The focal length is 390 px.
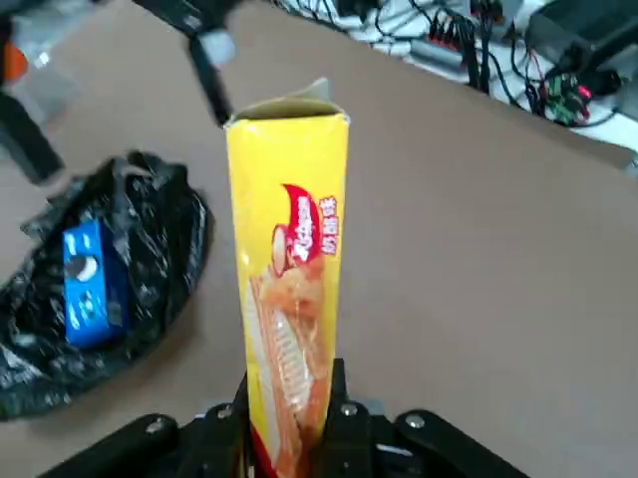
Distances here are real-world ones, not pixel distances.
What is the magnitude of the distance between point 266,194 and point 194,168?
2.047 feet

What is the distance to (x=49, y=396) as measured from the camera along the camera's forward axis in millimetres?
474

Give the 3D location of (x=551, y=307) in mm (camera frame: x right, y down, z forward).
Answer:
(277, 80, 459)

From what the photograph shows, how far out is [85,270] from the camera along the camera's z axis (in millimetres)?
551

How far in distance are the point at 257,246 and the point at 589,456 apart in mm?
476

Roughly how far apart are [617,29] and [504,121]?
0.203m

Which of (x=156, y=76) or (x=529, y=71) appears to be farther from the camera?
(x=156, y=76)

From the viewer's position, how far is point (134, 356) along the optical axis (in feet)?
1.636

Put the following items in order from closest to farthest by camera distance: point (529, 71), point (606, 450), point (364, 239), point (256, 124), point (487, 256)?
1. point (256, 124)
2. point (606, 450)
3. point (487, 256)
4. point (364, 239)
5. point (529, 71)

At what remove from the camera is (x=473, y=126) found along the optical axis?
1.934ft

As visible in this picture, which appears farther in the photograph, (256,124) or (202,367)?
(202,367)

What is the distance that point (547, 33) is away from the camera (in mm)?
605

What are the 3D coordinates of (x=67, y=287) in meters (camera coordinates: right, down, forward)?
(-0.361, 0.066, 0.546)

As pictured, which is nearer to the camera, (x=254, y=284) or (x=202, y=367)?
(x=254, y=284)

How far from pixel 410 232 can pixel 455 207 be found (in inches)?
2.85

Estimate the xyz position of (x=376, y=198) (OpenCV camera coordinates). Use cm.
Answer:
(8.2, -6.2, 56.9)

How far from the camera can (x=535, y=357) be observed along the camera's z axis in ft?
1.444

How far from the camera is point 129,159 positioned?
1.986ft

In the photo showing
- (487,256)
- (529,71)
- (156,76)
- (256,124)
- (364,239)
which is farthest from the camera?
(156,76)

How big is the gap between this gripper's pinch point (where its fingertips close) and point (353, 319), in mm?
351

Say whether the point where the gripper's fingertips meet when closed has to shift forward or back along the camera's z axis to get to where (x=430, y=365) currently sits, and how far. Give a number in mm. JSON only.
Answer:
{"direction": "forward", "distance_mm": 302}

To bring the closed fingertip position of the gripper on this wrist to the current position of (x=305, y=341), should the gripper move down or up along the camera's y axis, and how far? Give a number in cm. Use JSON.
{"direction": "up", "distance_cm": 3.0}

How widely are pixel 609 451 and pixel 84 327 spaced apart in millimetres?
631

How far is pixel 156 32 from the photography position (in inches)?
33.68

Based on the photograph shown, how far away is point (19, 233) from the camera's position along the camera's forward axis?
0.677 m

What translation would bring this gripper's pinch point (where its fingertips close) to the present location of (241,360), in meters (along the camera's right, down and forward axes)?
(-0.095, 0.104, 0.351)
